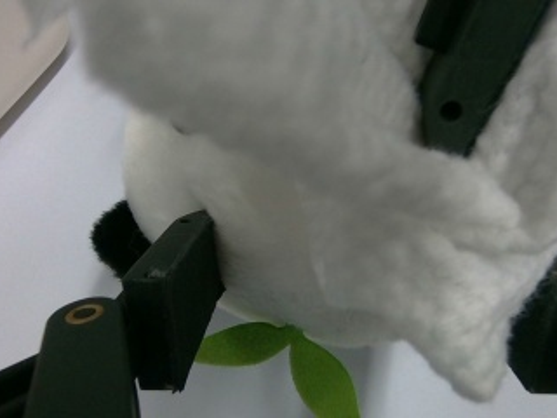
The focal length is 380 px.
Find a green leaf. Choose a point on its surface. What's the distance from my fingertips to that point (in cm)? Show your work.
Where the fingertips would meet: pixel (336, 234), depth ≈ 11.4 cm
Green leaf: pixel (249, 343), depth ≈ 10.5 cm
Ahead = object depth - fingertip depth = 10.5 - 11.4 = -0.9 cm
Right of the fingertips ≈ -2.5 cm
Down from the fingertips ≈ 3.0 cm
Straight-line distance = sqrt(ahead^2 + right^2 + down^2) = sqrt((-0.9)^2 + (-2.5)^2 + 3.0^2) = 4.0 cm
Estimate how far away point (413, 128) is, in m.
0.066
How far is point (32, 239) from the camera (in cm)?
16.7
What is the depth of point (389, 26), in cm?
6.4
